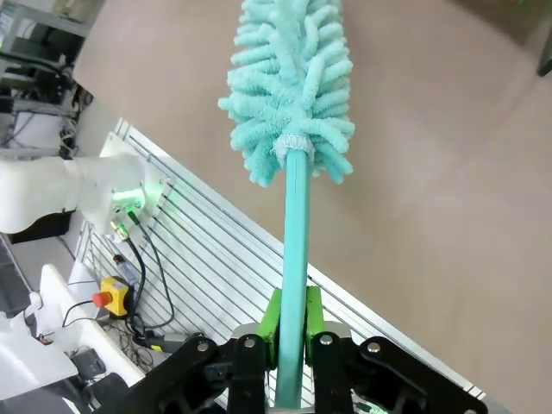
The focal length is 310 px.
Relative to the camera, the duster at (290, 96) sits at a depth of 0.131 metres.
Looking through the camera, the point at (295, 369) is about 0.106 metres away.
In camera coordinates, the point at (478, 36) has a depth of 0.281 metres.
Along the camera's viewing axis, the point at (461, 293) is 0.333 metres out.
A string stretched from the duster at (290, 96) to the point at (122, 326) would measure 0.820 metres.
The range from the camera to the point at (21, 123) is 1.631 metres.
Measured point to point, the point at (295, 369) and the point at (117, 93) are 0.649 metres apart.
